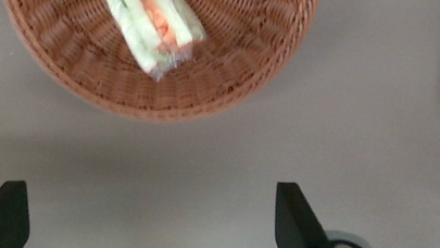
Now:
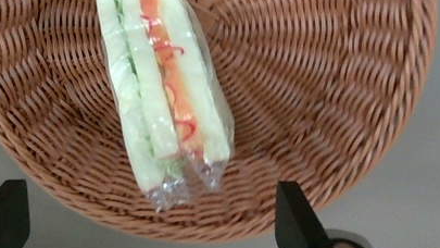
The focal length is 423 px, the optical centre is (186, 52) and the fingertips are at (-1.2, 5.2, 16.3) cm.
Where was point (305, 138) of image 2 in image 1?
[261, 27]
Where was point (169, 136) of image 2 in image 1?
[153, 36]
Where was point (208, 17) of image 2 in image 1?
out of view
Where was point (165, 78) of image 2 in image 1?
[145, 5]
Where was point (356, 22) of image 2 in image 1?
out of view
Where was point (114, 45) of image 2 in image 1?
out of view
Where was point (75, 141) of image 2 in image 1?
[105, 71]
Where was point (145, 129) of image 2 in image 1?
[139, 37]
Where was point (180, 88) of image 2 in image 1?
[154, 7]
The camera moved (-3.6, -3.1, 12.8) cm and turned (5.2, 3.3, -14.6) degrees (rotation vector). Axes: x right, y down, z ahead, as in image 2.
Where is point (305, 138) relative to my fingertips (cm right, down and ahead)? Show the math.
In image 1: (261, 27)
Lens distortion: small
Corrected for the turn = (261, 27) rotated by (-5.2, -3.3, 14.6) degrees = (235, 82)
Parallax in x = 235 − 305 = -70 px
Pixels from centre = 235 − 186 = 49 px
Depth = (focal length × move right − pixels from centre × move ahead) / parallax = (423 × (-3.6) − 49 × 12.8) / (-70) = (-1522.8 − 627.2) / (-70) = -2150 / (-70) = 30.7 cm
Right of the camera = (x − centre x) × depth / focal length = (305 − 186) × 30.7 / 423 = 8.6 cm
Down from the camera = (y − centre y) × depth / focal length = (138 − 52) × 30.7 / 423 = 6.2 cm
From the fingertips = (right, down, depth) − fingertips = (8.6, 6.2, 30.7) − (-1.2, 5.2, 16.3) = (9.8, 1.0, 14.4) cm
Would closing now pinch that exact spot? no
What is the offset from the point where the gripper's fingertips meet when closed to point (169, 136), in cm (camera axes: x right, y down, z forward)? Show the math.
In image 1: (153, 36)
Lens distortion: small
Corrected for the turn = (153, 36) rotated by (-5.2, -3.3, 14.6) degrees = (129, 63)
Parallax in y = 63 − 136 = -73 px
Pixels from centre = 63 − 52 = 11 px
Depth = (focal length × move down − pixels from centre × move ahead) / parallax = (423 × (-3.1) − 11 × 12.8) / (-73) = (-1311.3 − 140.8) / (-73) = -1452.1 / (-73) = 19.9 cm
Right of the camera = (x − centre x) × depth / focal length = (169 − 186) × 19.9 / 423 = -0.8 cm
Down from the camera = (y − centre y) × depth / focal length = (136 − 52) × 19.9 / 423 = 4.0 cm
From the fingertips = (right, down, depth) − fingertips = (-0.8, 4.0, 19.9) − (-1.2, 5.2, 16.3) = (0.4, -1.2, 3.6) cm
Would closing now pinch that exact spot? no
